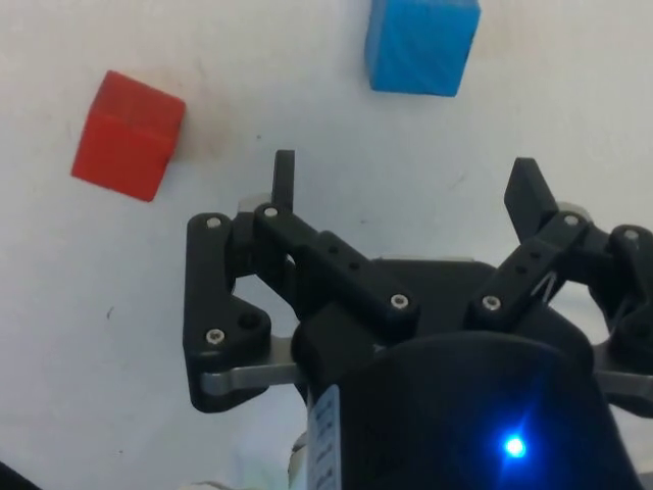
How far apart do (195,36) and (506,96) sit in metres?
0.197

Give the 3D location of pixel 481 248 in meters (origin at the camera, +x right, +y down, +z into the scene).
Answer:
(0.120, -0.006, 0.487)

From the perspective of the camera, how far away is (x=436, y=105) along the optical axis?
0.403 m

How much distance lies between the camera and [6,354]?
1.781 feet

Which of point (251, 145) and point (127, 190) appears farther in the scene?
point (251, 145)

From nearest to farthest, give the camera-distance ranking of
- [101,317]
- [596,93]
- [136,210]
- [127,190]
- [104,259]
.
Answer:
1. [127,190]
2. [596,93]
3. [136,210]
4. [104,259]
5. [101,317]

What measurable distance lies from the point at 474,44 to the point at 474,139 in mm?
66

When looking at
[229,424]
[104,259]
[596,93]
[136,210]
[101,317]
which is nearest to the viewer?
[596,93]

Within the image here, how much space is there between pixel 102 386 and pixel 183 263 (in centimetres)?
17.7

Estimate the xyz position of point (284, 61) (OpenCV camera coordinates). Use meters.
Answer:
(-0.027, -0.118, 0.378)

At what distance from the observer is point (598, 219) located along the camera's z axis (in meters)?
0.474

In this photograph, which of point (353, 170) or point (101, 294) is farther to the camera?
point (101, 294)

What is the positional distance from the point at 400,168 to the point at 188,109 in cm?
14.8

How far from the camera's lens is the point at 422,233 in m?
0.474

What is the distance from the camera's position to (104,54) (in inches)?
14.57

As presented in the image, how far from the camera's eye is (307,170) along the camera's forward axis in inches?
16.96

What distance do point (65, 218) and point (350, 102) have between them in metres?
0.221

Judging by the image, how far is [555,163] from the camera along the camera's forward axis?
1.437 ft

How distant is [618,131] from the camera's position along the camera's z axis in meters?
0.423

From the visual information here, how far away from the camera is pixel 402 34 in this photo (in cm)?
31.8

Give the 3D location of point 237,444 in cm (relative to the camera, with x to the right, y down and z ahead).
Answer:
(-9.4, 19.4, 64.1)

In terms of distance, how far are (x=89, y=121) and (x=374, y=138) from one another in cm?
17.8
